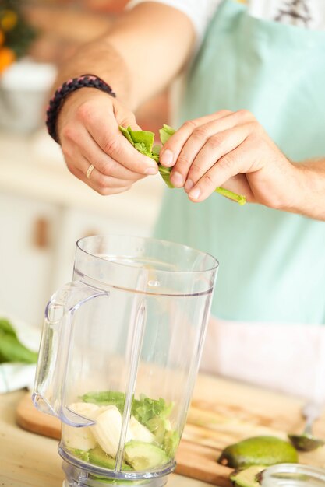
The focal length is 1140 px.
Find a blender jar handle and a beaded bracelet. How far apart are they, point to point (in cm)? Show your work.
Blender jar handle: pixel (60, 349), depth ~ 106.5 cm
Beaded bracelet: pixel (68, 90), depth ~ 125.5 cm
Gap in the image plane ~ 26.8 cm
Depth gap = 125.5 - 106.5 = 19.0 cm
Total distance = sqrt(gap in the image plane**2 + depth gap**2) = sqrt(26.8**2 + 19.0**2) = 32.9 cm
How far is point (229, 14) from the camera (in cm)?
152.2
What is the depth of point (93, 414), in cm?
103.8
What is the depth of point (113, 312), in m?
1.034
